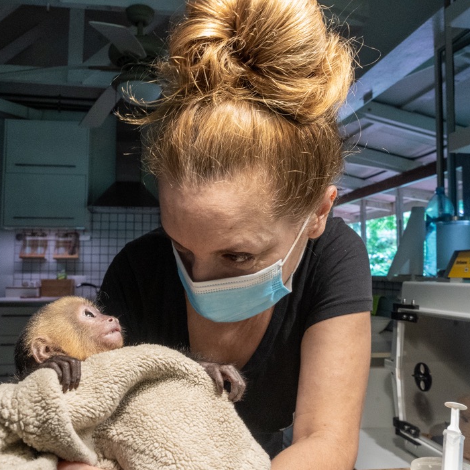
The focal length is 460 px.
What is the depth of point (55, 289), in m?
4.625
